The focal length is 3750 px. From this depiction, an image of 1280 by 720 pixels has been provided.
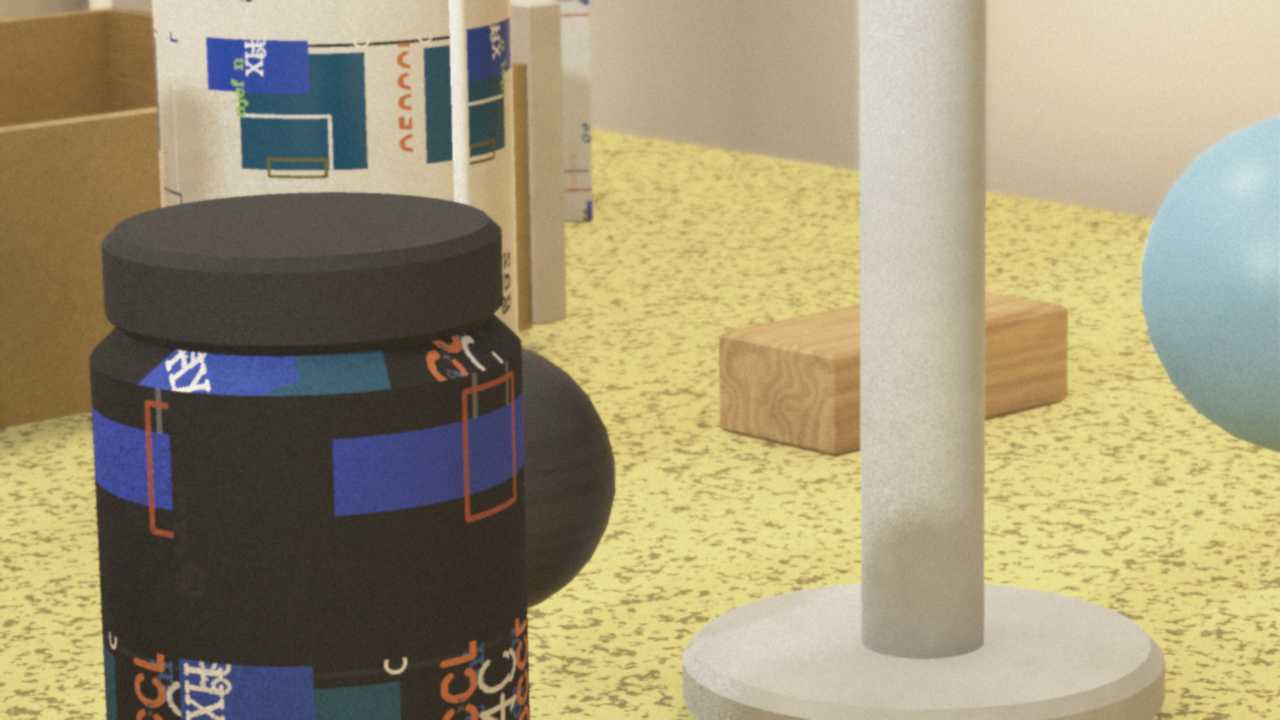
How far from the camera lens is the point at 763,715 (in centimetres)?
75.4

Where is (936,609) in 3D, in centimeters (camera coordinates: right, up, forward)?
(6.1, -5.2, 77.5)

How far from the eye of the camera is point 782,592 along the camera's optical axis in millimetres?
880

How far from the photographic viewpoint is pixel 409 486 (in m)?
0.56

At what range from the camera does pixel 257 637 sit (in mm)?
564

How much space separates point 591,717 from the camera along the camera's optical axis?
30.99 inches

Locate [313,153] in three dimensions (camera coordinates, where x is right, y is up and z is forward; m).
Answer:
(-0.078, 0.049, 0.891)

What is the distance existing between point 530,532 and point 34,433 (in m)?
0.35

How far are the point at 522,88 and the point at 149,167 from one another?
0.445 feet

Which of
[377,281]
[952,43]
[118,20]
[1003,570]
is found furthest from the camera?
[118,20]

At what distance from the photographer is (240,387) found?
1.828 ft

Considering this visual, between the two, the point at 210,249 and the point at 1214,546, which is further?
the point at 1214,546

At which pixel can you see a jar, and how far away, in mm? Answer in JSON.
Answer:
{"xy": [310, 463], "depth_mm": 558}

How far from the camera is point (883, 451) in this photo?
77.1cm

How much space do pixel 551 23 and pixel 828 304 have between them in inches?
5.82

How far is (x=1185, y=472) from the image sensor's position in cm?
98.8

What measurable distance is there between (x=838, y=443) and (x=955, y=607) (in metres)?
0.23

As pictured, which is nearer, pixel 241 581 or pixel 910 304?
pixel 241 581
